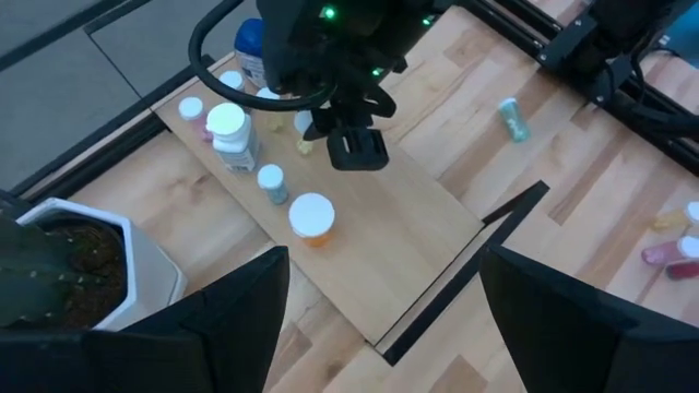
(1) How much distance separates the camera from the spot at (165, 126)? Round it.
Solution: 50 centimeters
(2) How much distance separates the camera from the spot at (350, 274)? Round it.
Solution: 40 centimeters
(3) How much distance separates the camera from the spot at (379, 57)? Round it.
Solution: 28 centimeters
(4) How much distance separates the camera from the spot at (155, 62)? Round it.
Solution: 155 centimeters
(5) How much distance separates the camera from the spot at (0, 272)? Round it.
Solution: 23 centimeters
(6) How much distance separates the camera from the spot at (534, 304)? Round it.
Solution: 8 centimeters
